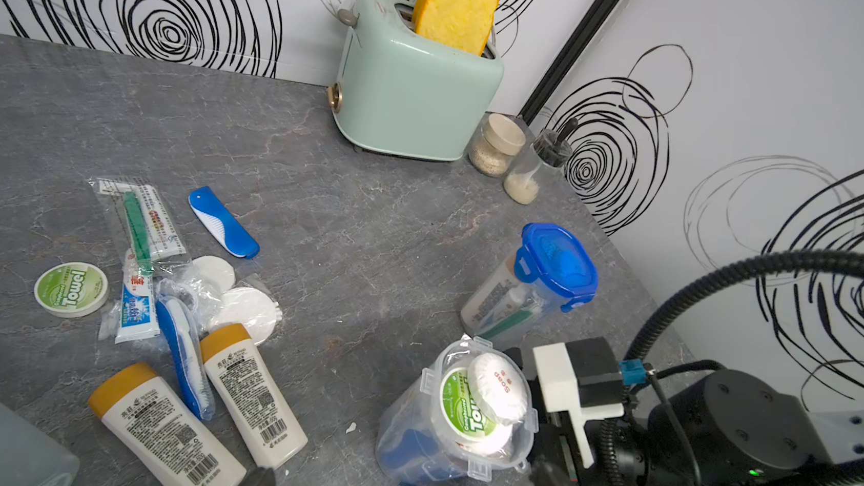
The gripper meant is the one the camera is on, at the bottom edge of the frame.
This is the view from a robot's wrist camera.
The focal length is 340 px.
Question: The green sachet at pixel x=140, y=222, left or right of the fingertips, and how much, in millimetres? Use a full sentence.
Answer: To line the gripper up with the green sachet at pixel x=140, y=222, it needs to move 243 mm to the left.

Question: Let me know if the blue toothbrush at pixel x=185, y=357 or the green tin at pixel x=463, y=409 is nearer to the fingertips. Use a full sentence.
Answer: Given the blue toothbrush at pixel x=185, y=357 and the green tin at pixel x=463, y=409, the closer one to the gripper is the green tin.

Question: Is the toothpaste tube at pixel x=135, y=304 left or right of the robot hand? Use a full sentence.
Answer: Measured against the claw, the toothpaste tube at pixel x=135, y=304 lies left.

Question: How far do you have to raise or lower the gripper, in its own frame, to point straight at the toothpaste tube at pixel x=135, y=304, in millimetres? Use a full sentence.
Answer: For the arm to point straight at the toothpaste tube at pixel x=135, y=304, its up/down shift in the gripper's frame is 54 mm down.

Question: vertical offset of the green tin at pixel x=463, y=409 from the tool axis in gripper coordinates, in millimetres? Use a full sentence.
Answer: The gripper's vertical error to the green tin at pixel x=463, y=409, expressed in its own frame, is 77 mm down.

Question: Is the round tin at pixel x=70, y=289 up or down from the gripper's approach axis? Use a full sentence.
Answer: To aim directly at the round tin at pixel x=70, y=289, the end effector must shift, in its own frame, down.

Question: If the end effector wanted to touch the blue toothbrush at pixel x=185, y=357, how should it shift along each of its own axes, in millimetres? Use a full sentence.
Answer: In the gripper frame, the offset from the fingertips to the blue toothbrush at pixel x=185, y=357 is 178 mm to the left, 90 mm down and 165 mm forward.

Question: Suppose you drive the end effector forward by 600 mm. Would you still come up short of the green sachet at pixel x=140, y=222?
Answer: No.

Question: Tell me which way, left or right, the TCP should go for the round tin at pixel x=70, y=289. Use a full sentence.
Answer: With respect to the fingers, the round tin at pixel x=70, y=289 is located on the left.

